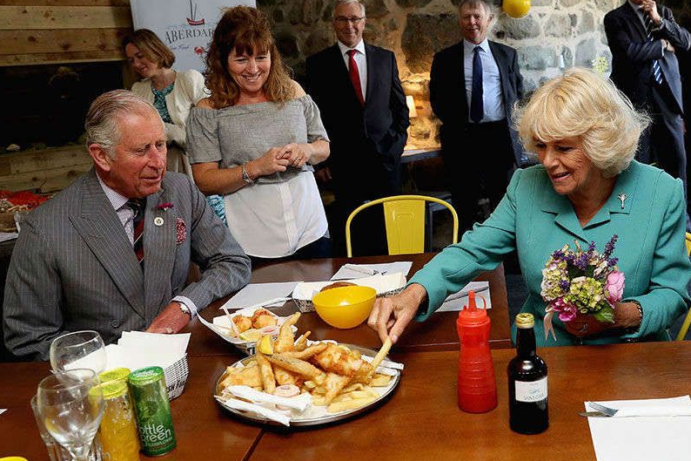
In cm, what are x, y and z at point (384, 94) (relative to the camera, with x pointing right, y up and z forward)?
(27, 93, 468)

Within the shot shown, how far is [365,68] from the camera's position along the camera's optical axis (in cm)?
469

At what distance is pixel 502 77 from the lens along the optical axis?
4.84m

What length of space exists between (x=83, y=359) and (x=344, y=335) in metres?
0.63

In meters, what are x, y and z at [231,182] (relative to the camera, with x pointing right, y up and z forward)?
(-0.44, 0.19, 2.67)

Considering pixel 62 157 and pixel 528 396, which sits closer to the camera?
pixel 528 396

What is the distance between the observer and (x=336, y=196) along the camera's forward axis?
4970 millimetres

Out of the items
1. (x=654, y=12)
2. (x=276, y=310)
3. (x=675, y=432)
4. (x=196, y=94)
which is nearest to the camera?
(x=675, y=432)

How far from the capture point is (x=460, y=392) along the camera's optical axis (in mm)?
1255

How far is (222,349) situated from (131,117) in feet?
2.43

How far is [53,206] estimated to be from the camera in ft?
6.42

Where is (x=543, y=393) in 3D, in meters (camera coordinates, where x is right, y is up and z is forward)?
(0.33, -0.27, 1.14)

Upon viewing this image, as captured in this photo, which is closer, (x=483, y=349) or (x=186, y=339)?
(x=483, y=349)

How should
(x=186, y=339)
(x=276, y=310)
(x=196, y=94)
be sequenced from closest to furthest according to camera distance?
(x=186, y=339) < (x=276, y=310) < (x=196, y=94)

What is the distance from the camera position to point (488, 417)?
1228mm

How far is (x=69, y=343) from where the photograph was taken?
1.36 meters

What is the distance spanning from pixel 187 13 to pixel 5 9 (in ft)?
3.97

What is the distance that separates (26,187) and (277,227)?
3.61 metres

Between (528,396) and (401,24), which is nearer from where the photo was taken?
(528,396)

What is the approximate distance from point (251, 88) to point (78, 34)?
2.92m

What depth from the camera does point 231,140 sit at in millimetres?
2723

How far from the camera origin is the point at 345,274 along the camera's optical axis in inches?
87.5

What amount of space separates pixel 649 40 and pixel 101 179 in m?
4.56
